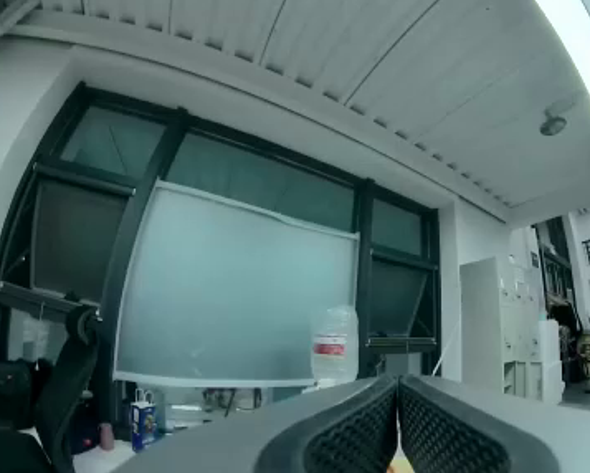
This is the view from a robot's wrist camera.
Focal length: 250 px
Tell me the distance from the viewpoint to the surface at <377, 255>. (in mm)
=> roughly 2083 millimetres
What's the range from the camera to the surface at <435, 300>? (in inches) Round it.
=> roughly 84 inches
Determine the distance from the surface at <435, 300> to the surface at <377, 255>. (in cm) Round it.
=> roughly 81 centimetres
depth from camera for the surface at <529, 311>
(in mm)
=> roughly 1589 millimetres
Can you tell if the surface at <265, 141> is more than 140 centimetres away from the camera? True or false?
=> true
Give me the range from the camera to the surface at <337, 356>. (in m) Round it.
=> roughly 1.21 metres
